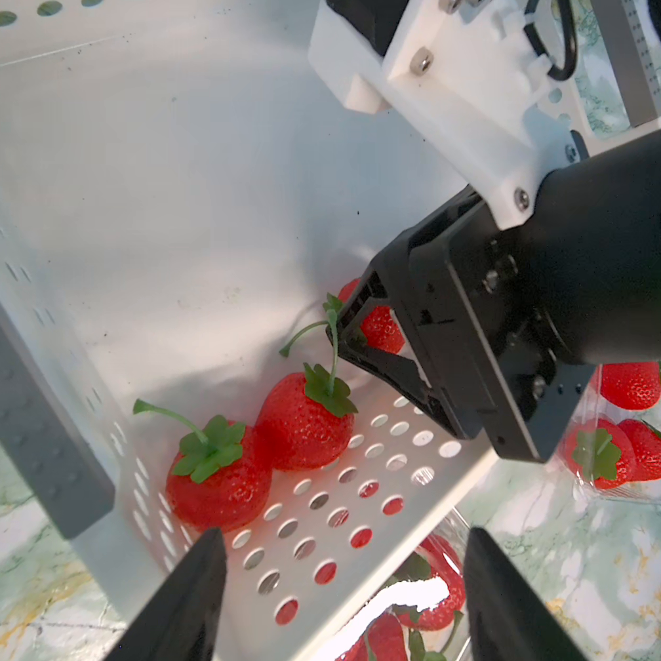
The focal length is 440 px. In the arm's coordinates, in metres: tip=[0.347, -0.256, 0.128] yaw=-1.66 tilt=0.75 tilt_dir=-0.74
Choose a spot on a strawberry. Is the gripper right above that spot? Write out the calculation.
Strawberry: pixel (221, 467)
Where the gripper would land: (228, 469)
Offset right in the picture ≈ -0.002 m
Offset up in the picture ≈ 0.001 m
Picture right, in the arm's axes = (cos(yaw), sin(yaw)) = (cos(-1.66), sin(-1.66)) = (-0.089, -0.996)
Picture up, in the arm's axes = (-sin(yaw), cos(yaw)) = (0.996, -0.089)
Move = offset right * picture right + offset up * picture up = -0.002 * (-0.089, -0.996) + 0.001 * (0.996, -0.089) = (0.001, 0.002) m
Goal = tip + move = (0.347, -0.256) + (0.001, 0.002) = (0.348, -0.254) m
Distance to move = sqrt(0.001^2 + 0.002^2) = 0.002 m
Lined up (within 0.02 m)? 0.002 < 0.02, so yes
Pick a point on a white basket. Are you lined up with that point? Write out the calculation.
White basket: pixel (164, 191)
Where the gripper would land: (228, 469)
Offset right in the picture ≈ -0.022 m
Offset up in the picture ≈ 0.105 m
Picture right, in the arm's axes = (cos(yaw), sin(yaw)) = (cos(-1.66), sin(-1.66)) = (-0.089, -0.996)
Picture up, in the arm's axes = (-sin(yaw), cos(yaw)) = (0.996, -0.089)
Move = offset right * picture right + offset up * picture up = -0.022 * (-0.089, -0.996) + 0.105 * (0.996, -0.089) = (0.107, 0.013) m
Goal = tip + move = (0.347, -0.256) + (0.107, 0.013) = (0.454, -0.243) m
Distance to move = sqrt(0.107^2 + 0.013^2) = 0.108 m
Lined up (within 0.02 m)? 0.108 >= 0.02, so no
